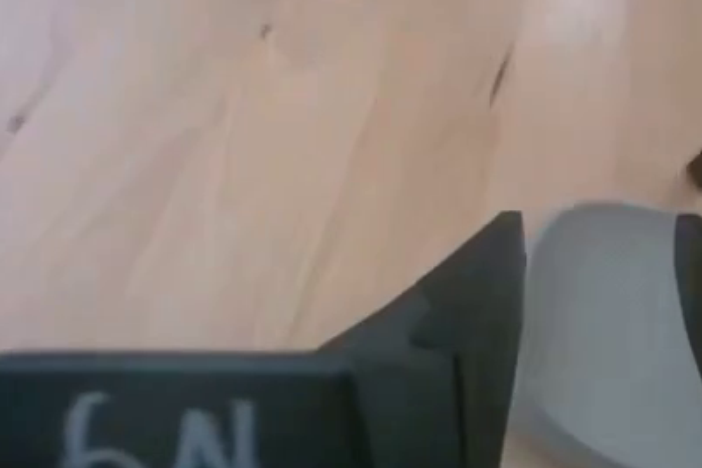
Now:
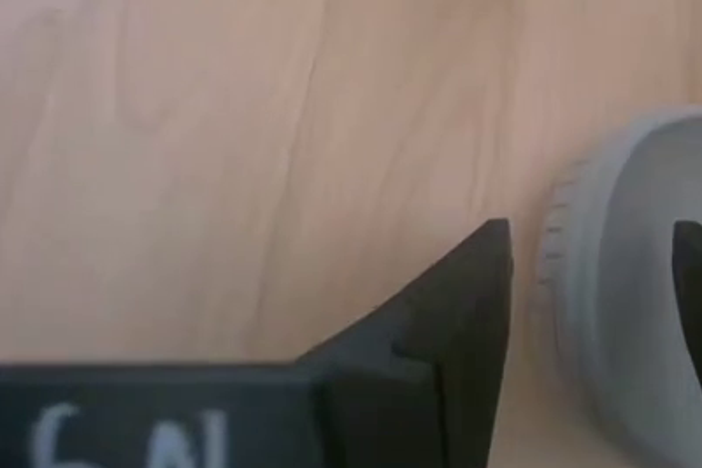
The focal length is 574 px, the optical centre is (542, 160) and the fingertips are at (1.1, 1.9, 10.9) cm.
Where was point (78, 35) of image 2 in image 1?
[197, 153]
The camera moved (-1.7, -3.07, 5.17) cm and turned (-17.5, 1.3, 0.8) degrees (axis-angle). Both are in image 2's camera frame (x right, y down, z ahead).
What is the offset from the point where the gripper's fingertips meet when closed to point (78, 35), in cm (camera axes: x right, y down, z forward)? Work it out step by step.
Match in image 1: (197, 153)
Lens distortion: small
Without the rotation = (197, 153) rotated by (17.5, -1.3, -0.8) degrees = (159, -25)
Shift in x = 159 - 78 = 81 px
Pixels from centre = 159 - 542 = -383 px
Depth = (focal length × move right - pixels from centre × move ahead) / shift = (574 × (-1.7) - (-383) × 5.17) / 81 = (-975.8 - (-1980.11)) / 81 = 1004.31 / 81 = 12.4 cm
Right of the camera ≈ -10.2 cm
Down from the camera ≈ -2.7 cm
Offset = (right, down, depth) - fingertips = (-10.2, -2.7, 12.4) - (1.1, 1.9, 10.9) = (-11.3, -4.6, 1.5) cm
Between the fingers? no
